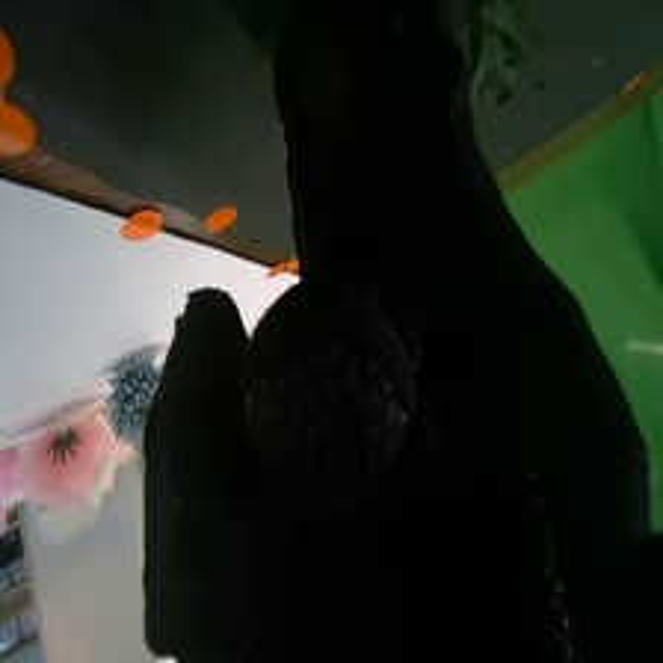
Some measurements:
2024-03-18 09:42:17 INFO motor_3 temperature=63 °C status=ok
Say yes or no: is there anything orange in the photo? Yes, there are orange pieces in the photo.
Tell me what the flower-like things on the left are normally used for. Decoration
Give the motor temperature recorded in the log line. 63 °C
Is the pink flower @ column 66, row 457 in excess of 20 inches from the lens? No.
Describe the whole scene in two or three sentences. A large, very dark shape fills the middle of the view, seen mostly in silhouette. Around it are a dark surface with orange round pieces along its edge, a bright green area on the right, and a pale wall on the left. Pink and blue-grey flower-like decorations show at the lower left.
